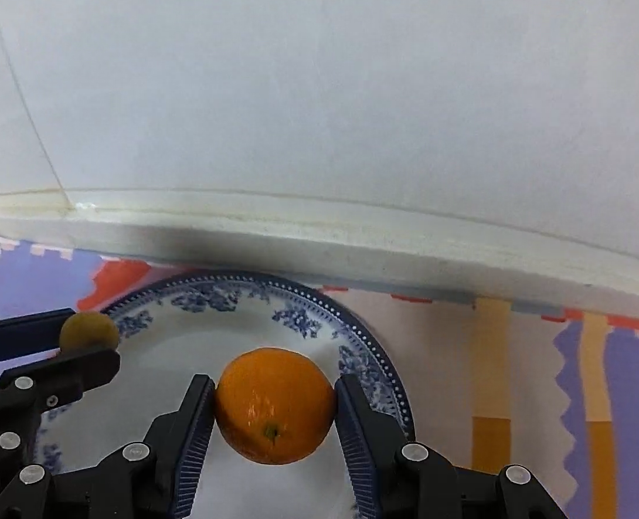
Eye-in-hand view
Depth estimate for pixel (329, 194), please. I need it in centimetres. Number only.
20.5
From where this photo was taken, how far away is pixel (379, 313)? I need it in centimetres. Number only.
21.3
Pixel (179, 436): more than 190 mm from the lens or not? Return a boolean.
false
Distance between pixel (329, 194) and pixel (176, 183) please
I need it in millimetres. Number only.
98
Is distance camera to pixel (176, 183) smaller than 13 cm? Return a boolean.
false
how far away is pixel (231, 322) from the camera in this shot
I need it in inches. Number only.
8.4
